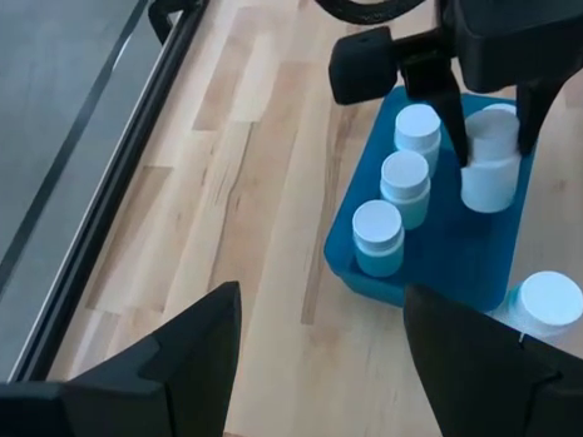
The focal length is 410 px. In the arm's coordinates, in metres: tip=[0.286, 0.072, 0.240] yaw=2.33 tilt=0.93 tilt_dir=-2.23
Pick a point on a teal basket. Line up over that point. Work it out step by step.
Teal basket: at (460, 246)
Going straight down, the gripper lands at: (366, 422)
Error right in the image: about 0.095 m
Error up in the image: about 0.135 m
Image right, in the arm's axes = (cos(yaw), sin(yaw)) = (cos(2.33), sin(2.33)) = (-0.688, 0.725)
Image up, in the arm's axes = (-sin(yaw), cos(yaw)) = (-0.725, -0.688)
Move = error right * image right + error up * image up = 0.095 * (-0.688, 0.725) + 0.135 * (-0.725, -0.688) = (-0.163, -0.024) m
Target = tip + move = (0.286, 0.072) + (-0.163, -0.024) = (0.123, 0.048) m
Distance to move = sqrt((-0.163)^2 + (-0.024)^2) = 0.165 m
Already lined up (within 0.02 m)? 0.165 >= 0.02, so no
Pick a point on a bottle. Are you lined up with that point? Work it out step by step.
Bottle: at (404, 168)
Going straight down, the gripper lands at: (366, 422)
Error right in the image: about 0.050 m
Error up in the image: about 0.169 m
Image right, in the arm's axes = (cos(yaw), sin(yaw)) = (cos(2.33), sin(2.33)) = (-0.688, 0.725)
Image up, in the arm's axes = (-sin(yaw), cos(yaw)) = (-0.725, -0.688)
Move = error right * image right + error up * image up = 0.050 * (-0.688, 0.725) + 0.169 * (-0.725, -0.688) = (-0.157, -0.080) m
Target = tip + move = (0.286, 0.072) + (-0.157, -0.080) = (0.129, -0.008) m
Distance to move = sqrt((-0.157)^2 + (-0.080)^2) = 0.176 m
Lined up (within 0.02 m)? 0.176 >= 0.02, so no
